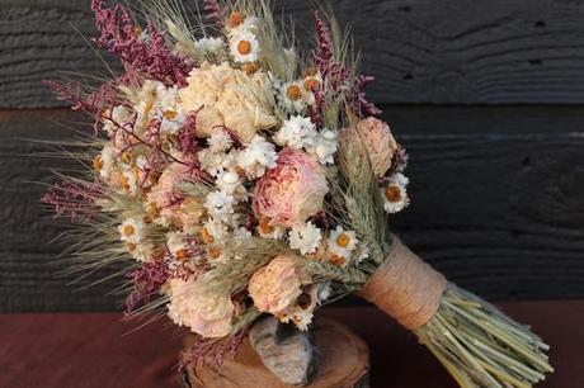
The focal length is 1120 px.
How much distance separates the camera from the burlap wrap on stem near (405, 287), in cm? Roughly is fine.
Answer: 82 cm.
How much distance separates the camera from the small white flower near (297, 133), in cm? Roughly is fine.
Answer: 76 cm.
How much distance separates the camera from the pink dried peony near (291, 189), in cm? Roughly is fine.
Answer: 74 cm.
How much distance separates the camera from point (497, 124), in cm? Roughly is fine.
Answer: 104 cm.
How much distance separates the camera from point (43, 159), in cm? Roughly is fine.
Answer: 103 cm.
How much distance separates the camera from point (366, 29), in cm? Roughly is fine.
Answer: 101 cm.
